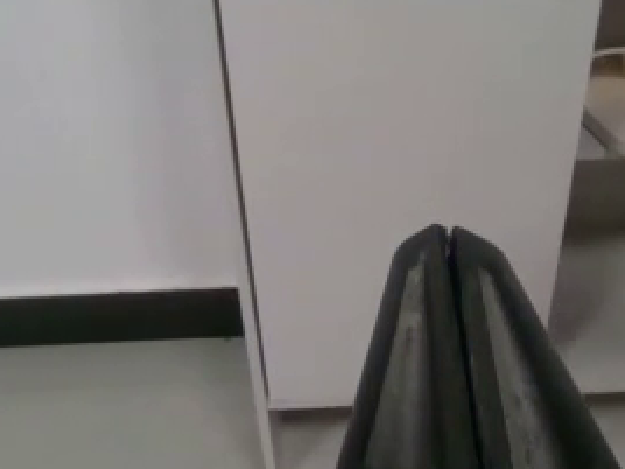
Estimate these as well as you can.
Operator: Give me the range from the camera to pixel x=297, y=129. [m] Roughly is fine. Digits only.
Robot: 0.49
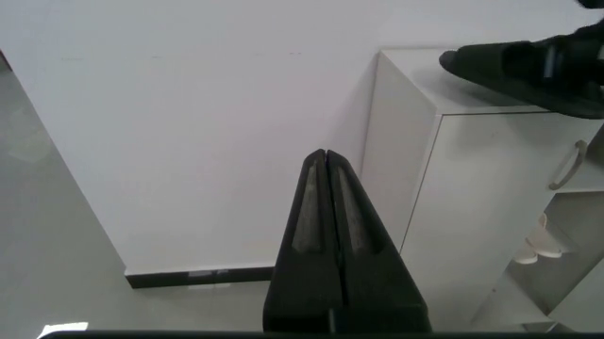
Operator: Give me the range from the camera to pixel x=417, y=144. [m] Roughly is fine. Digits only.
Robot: 0.42
